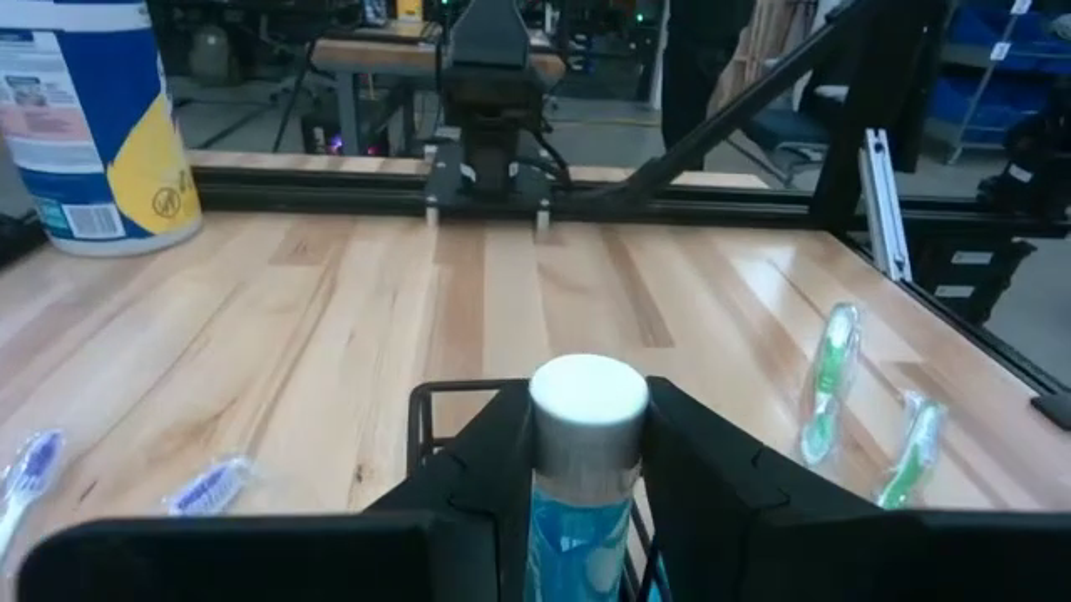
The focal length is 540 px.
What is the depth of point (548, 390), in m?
0.100
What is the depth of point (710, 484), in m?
0.069
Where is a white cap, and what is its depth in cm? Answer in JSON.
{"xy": [589, 393], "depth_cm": 9.9}
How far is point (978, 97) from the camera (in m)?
3.653
